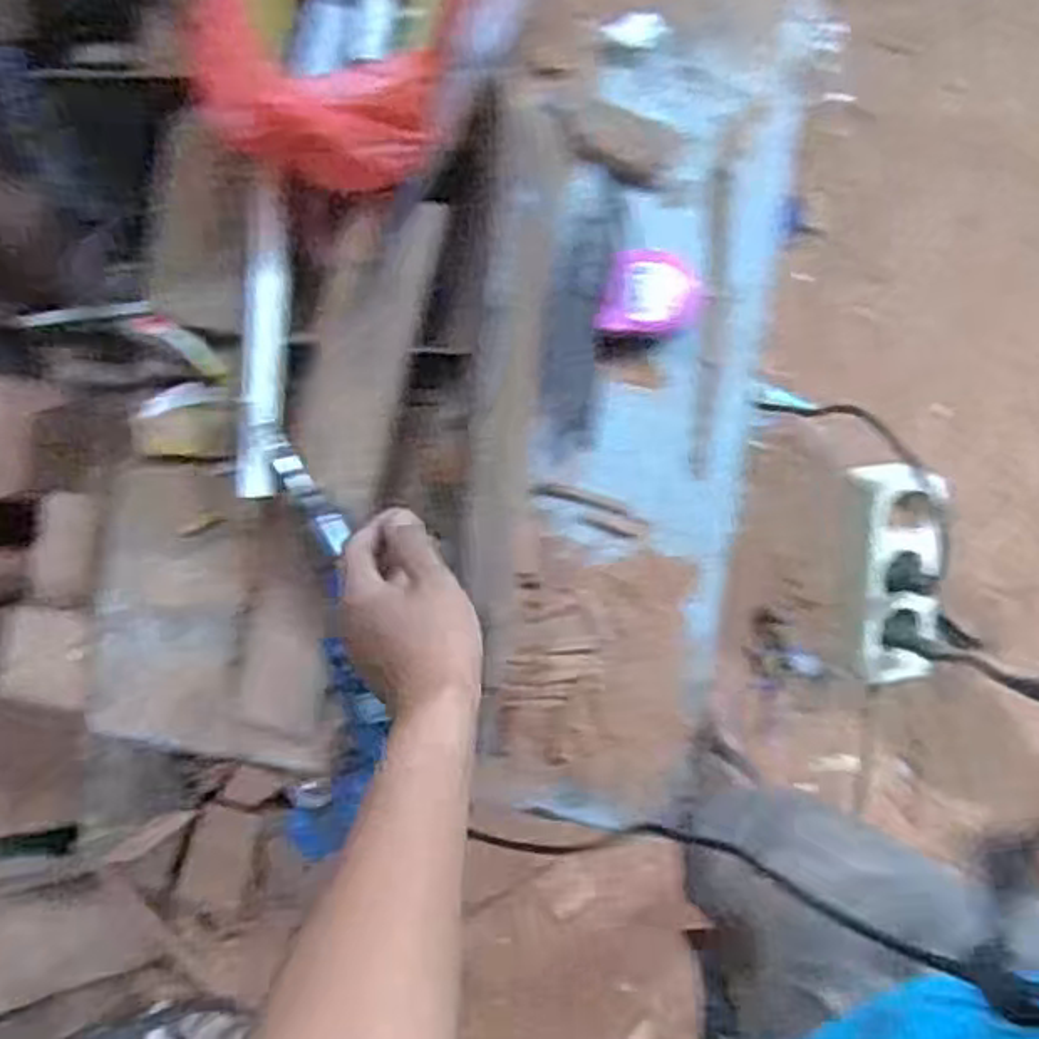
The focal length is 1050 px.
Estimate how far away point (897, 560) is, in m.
0.726
